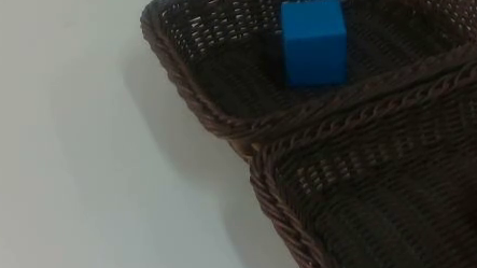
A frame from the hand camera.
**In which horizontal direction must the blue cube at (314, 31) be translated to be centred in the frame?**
Left

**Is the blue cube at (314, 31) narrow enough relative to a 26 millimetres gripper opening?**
No

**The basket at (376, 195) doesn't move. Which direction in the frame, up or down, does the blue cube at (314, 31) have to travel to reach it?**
Down

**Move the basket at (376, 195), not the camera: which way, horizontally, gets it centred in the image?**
Left

